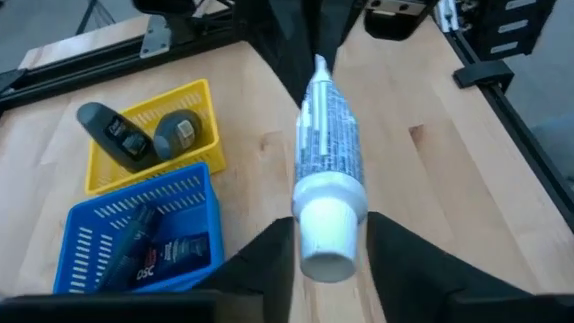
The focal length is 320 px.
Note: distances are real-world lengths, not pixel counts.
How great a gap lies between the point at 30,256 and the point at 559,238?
54.6 centimetres

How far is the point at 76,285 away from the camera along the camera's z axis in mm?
293

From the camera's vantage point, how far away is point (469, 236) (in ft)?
0.899

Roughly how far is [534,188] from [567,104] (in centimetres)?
118.2

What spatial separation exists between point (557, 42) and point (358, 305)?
158.9 cm

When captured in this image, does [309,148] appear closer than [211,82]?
Yes

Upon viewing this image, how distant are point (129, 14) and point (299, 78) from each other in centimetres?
294.3

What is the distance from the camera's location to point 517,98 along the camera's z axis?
1201mm

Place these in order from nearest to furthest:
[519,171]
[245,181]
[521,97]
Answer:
[519,171]
[245,181]
[521,97]

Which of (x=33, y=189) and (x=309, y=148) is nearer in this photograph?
(x=309, y=148)

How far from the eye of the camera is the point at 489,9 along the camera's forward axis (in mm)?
498

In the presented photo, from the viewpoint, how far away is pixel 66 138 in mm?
497

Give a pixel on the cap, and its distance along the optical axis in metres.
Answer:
(326, 235), 0.086 metres

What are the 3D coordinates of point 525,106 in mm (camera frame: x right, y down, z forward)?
(893, -206, 1173)

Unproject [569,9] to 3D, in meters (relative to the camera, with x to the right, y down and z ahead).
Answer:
(1.232, -0.663, 1.368)

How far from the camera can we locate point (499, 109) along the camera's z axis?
33.6cm

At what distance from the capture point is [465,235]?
275 mm

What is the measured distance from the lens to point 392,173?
1.071ft
